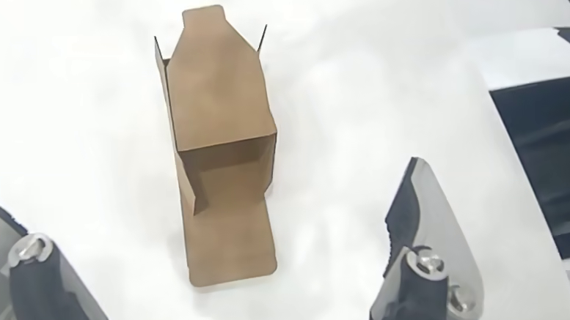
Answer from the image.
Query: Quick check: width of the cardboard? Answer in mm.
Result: Approximately 79 mm
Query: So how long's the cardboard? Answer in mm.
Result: Approximately 245 mm
